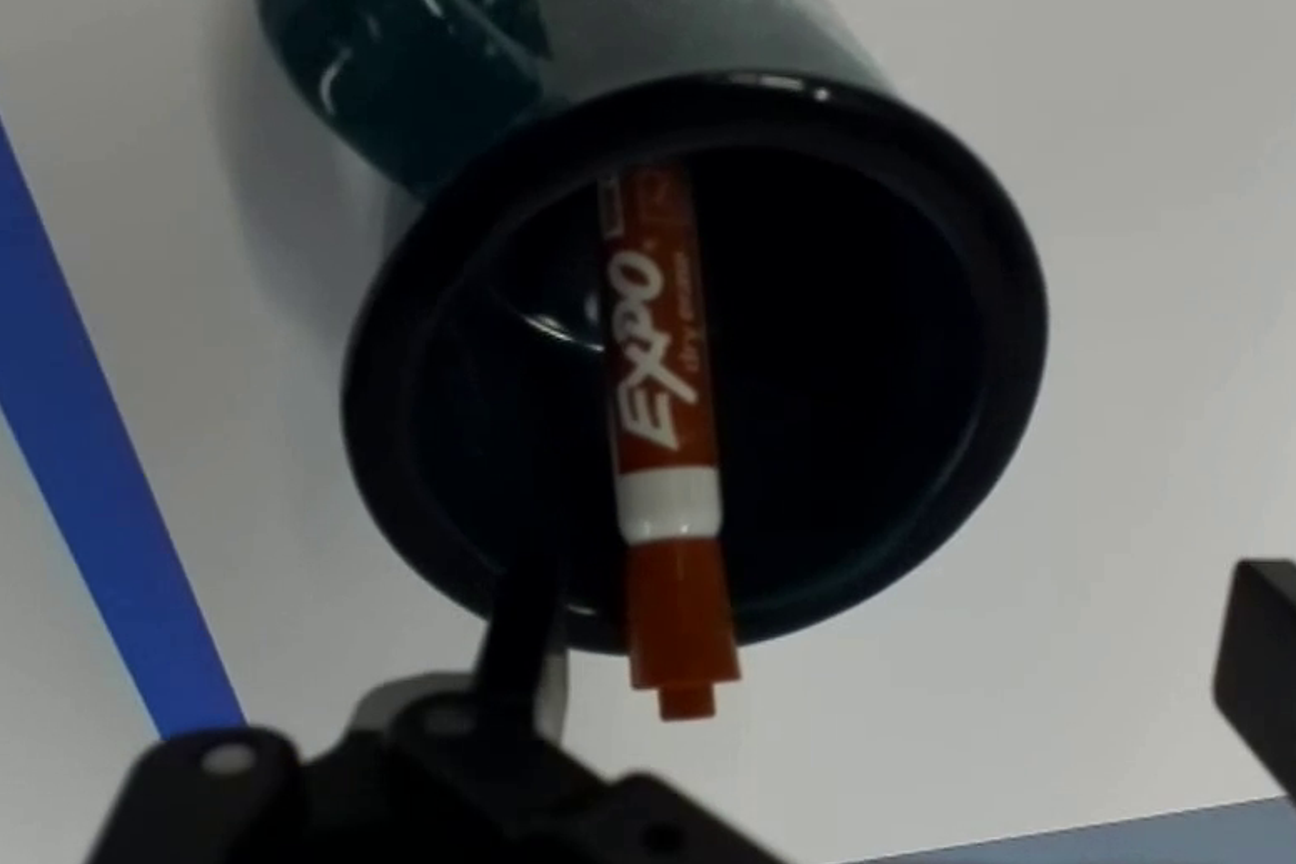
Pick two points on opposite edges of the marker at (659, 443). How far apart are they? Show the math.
Actual size ≈ 1.6 cm
Edges: (612, 448), (715, 438)
Size in the image = √((715 − 612)² + (448 − 438)²) = 103 px
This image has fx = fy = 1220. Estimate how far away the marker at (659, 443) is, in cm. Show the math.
Depth = focal length × actual size / size in the image = 1220 × 1.6 / 103 = 19.0 cm
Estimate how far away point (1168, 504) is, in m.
0.336
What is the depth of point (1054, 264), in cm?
28.3
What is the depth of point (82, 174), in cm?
24.2
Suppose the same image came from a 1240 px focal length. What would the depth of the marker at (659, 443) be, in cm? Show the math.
Depth = focal length × actual size / size in the image = 1240 × 1.6 / 103 = 19.3 cm
